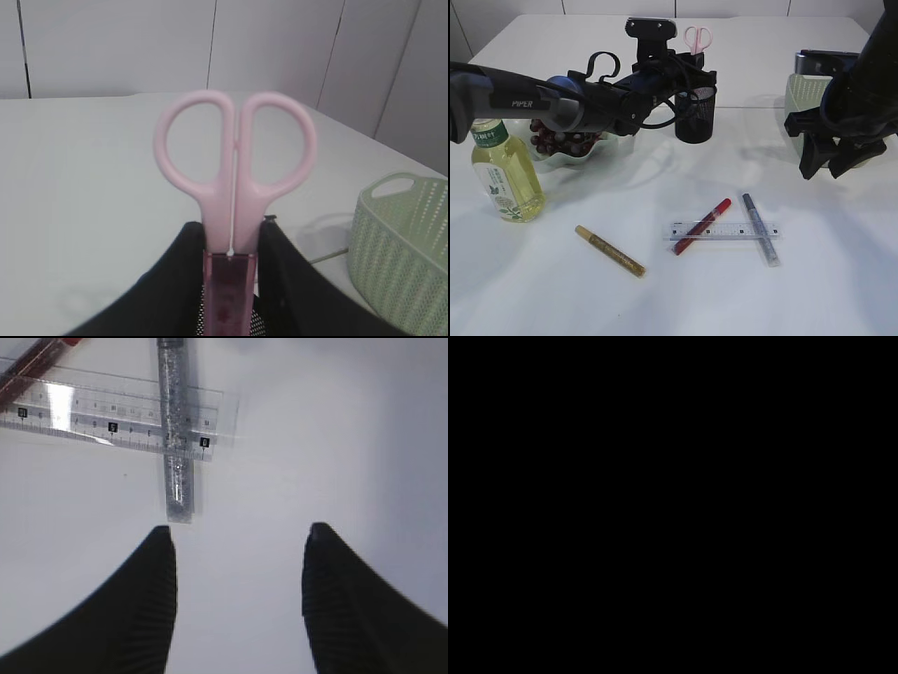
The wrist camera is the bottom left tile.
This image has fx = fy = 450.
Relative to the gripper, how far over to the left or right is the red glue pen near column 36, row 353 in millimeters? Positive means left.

103

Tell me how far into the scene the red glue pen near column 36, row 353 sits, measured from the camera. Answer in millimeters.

241

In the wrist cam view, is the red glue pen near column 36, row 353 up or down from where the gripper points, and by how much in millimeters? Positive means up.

16

